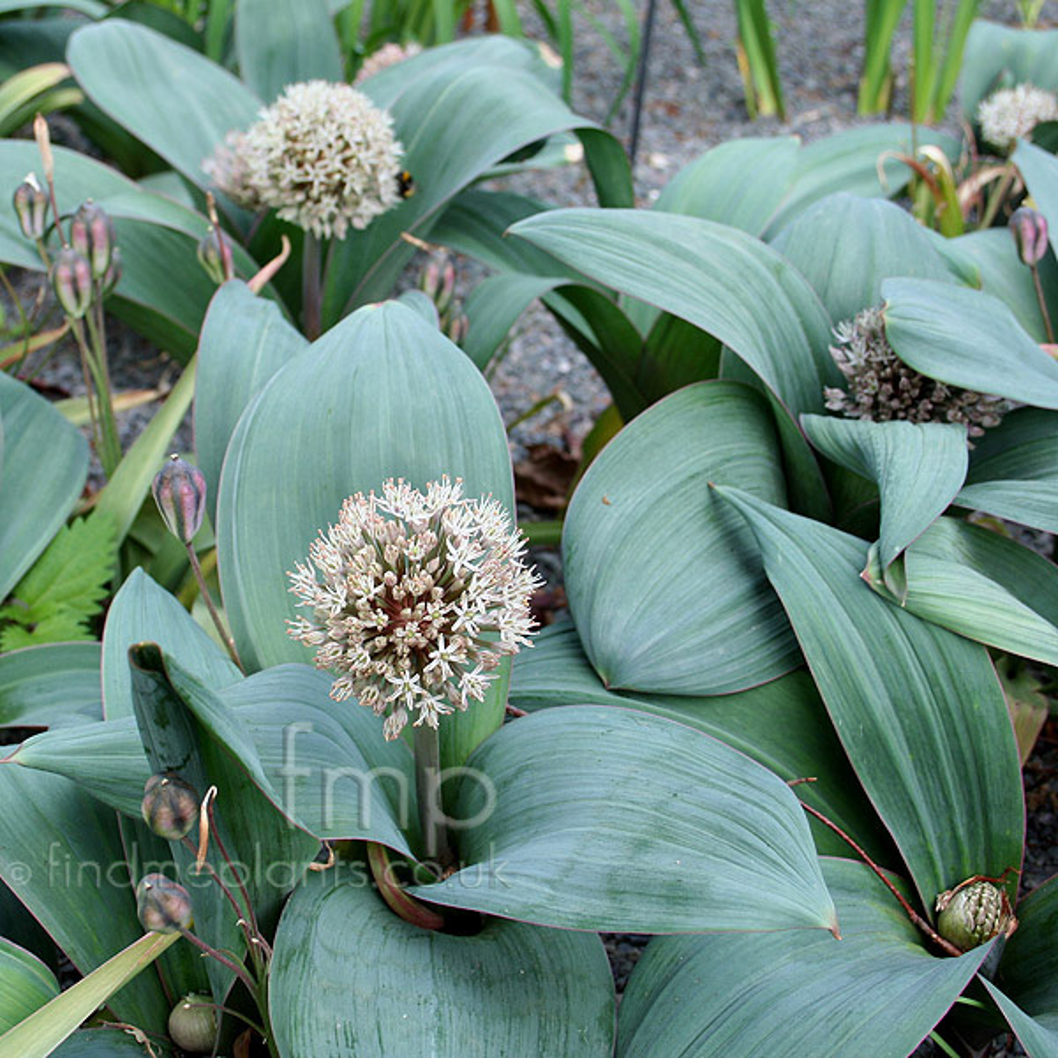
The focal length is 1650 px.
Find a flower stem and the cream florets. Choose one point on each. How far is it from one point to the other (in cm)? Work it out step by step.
Flower stem: pixel (431, 794), depth ~ 52.5 cm
Cream florets: pixel (415, 600), depth ~ 47.9 cm
Offset in the image plane ~ 6.3 cm
Depth offset = 52.5 - 47.9 = 4.6 cm
Straight-line distance = sqrt(offset in the image plane**2 + depth offset**2) = sqrt(6.3**2 + 4.6**2) = 7.8 cm
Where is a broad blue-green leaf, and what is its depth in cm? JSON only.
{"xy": [630, 829], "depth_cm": 48.3}
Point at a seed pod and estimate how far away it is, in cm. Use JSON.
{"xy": [180, 498], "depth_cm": 54.2}
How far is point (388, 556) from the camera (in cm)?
48.0
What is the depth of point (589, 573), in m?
0.63
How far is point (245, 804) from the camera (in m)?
0.52
